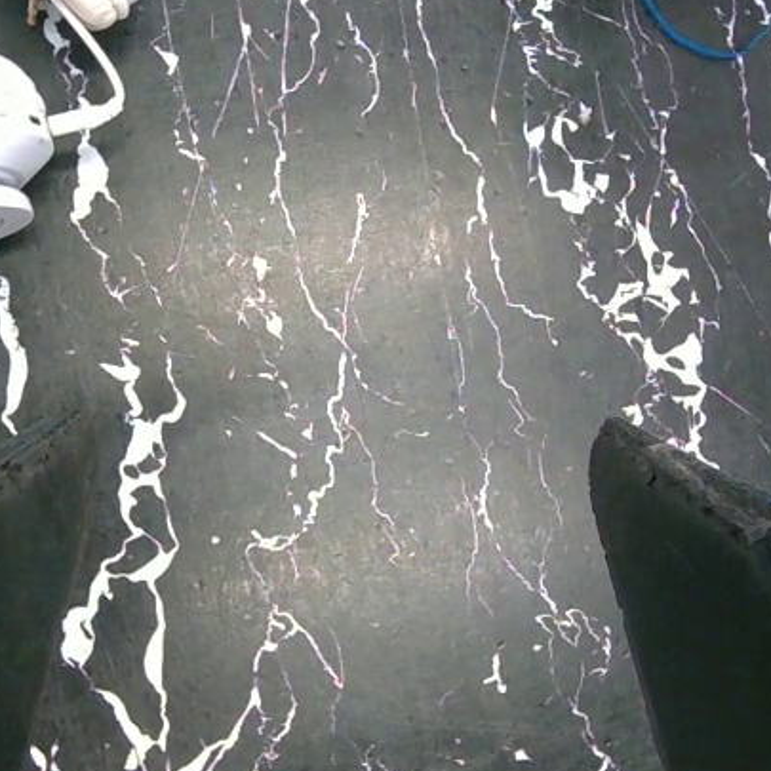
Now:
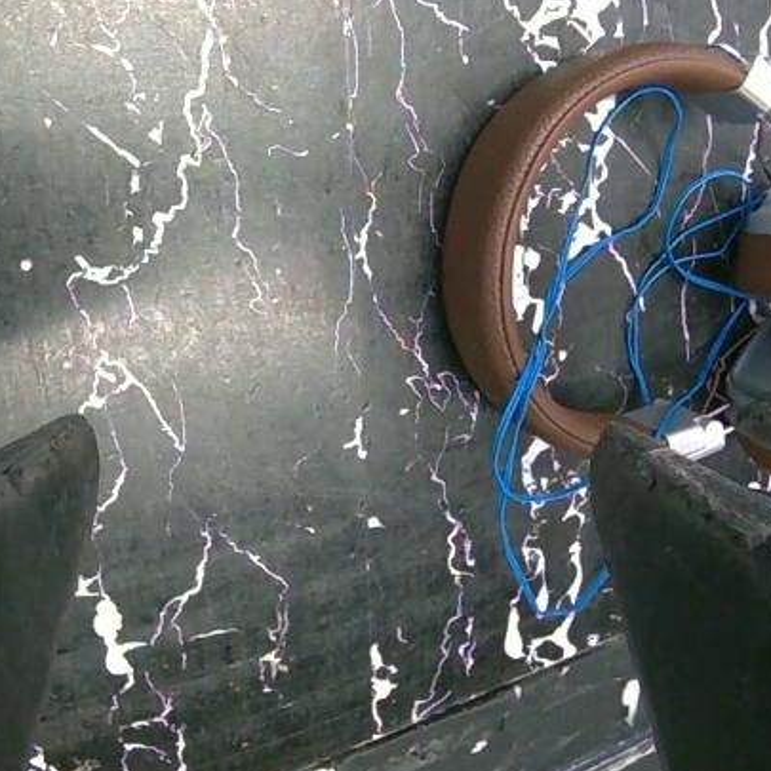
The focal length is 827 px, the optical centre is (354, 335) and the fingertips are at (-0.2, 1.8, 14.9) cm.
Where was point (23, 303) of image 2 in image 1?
[214, 569]
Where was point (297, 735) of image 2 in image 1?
out of view
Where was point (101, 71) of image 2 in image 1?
[266, 391]
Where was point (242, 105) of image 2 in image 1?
[373, 403]
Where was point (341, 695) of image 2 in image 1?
out of view
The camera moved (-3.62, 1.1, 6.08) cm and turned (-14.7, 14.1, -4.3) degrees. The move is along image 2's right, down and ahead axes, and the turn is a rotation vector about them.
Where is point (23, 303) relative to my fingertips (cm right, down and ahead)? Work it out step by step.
Same point in image 1: (214, 569)
Lens distortion: small
Corrected for the turn = (214, 569) rotated by (14.7, -14.1, 4.3) degrees = (-10, 340)
Parallax in y = 340 - 303 = 37 px
Pixels from centre = 340 - 335 = 5 px
Depth = (focal length * move down - pixels from centre * move ahead) / parallax = (827 * 1.1 - 5 * 6.08) / 37 = (909.7 - 30.4) / 37 = 879.3 / 37 = 23.8 cm
Right of the camera = (x - centre x) * depth / focal length = (23 - 354) * 23.8 / 827 = -9.5 cm
Down from the camera = (y - centre y) * depth / focal length = (303 - 335) * 23.8 / 827 = -0.9 cm
From the fingertips = (right, down, depth) - fingertips = (-9.5, -0.9, 23.8) - (-0.2, 1.8, 14.9) = (-9.3, -2.7, 8.9) cm
Between the fingers? no
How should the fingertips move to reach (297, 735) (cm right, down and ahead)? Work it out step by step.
Same point in image 1: out of view, so can't triangulate
Estimated depth: about 31.1 cm
Right of the camera: about -2.2 cm
Down from the camera: about 15.2 cm
From the fingertips = (right, down, depth) - fingertips = (-2.2, 15.2, 31.1) - (-0.2, 1.8, 14.9) = (-2.0, 13.4, 16.2) cm
Between the fingers? no
